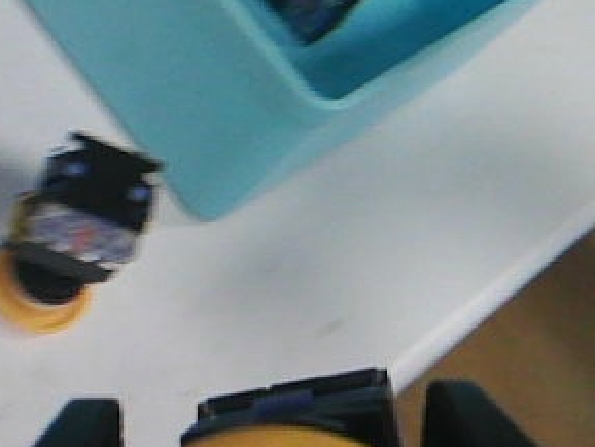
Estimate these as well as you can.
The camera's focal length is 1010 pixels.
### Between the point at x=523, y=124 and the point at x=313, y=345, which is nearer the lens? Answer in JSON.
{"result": "point at x=313, y=345"}

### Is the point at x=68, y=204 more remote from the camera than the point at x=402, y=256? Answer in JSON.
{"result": false}

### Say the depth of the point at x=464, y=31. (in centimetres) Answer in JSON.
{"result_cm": 40.3}

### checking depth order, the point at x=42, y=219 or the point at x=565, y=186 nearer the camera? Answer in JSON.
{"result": "point at x=42, y=219"}

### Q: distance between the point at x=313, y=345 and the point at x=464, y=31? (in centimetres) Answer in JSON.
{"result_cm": 14.2}

